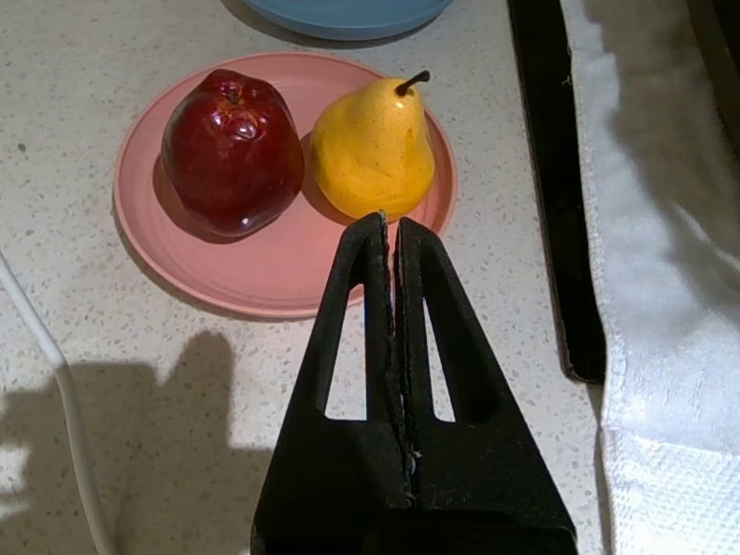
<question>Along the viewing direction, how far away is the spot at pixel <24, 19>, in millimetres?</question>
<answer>About 420 mm.</answer>
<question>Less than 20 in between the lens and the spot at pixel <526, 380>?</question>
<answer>Yes.</answer>
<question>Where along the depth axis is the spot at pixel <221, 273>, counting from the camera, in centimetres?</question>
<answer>The camera is 32.6 cm from the spot at pixel <221, 273>.</answer>
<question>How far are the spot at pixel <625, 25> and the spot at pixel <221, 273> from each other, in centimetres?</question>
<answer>approx 37.6 cm</answer>
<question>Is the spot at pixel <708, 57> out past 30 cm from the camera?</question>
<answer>Yes.</answer>
